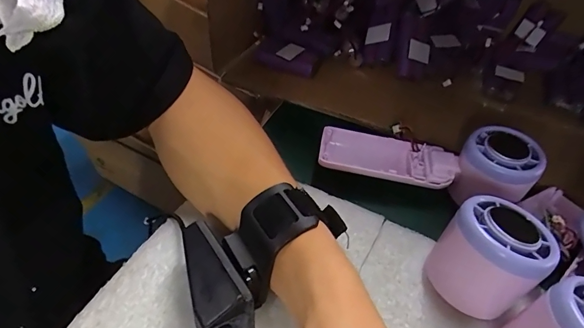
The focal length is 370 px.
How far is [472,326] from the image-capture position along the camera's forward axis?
0.226m

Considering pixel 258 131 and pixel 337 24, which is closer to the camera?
pixel 258 131

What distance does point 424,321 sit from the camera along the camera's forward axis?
0.231 metres

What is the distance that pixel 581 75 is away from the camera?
0.415m

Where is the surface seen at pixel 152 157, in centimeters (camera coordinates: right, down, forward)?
(-34.3, -1.6, 91.3)

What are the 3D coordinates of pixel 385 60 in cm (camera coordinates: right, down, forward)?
(10.5, -11.6, 41.7)

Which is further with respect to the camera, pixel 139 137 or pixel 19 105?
pixel 139 137

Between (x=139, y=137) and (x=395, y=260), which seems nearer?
(x=395, y=260)

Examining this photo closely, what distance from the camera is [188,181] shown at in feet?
0.862

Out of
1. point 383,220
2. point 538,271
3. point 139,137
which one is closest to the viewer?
point 538,271

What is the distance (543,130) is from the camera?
15.35 inches

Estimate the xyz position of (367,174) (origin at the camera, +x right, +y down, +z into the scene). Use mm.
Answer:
(60, 8, 296)

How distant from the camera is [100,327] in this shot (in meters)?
0.213

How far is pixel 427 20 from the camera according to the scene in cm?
43.2

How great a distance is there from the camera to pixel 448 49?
0.415 m

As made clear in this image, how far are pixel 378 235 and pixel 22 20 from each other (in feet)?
0.792

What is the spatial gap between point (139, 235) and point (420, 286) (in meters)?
1.031

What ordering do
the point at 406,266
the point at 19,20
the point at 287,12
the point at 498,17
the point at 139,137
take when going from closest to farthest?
the point at 19,20
the point at 406,266
the point at 287,12
the point at 498,17
the point at 139,137

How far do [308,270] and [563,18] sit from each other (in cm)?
48.2

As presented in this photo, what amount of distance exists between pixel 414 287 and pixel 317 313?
0.350 ft

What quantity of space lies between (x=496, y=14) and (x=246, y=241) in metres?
0.472

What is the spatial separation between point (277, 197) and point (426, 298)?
0.395 feet

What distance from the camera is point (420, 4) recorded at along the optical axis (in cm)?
42.2
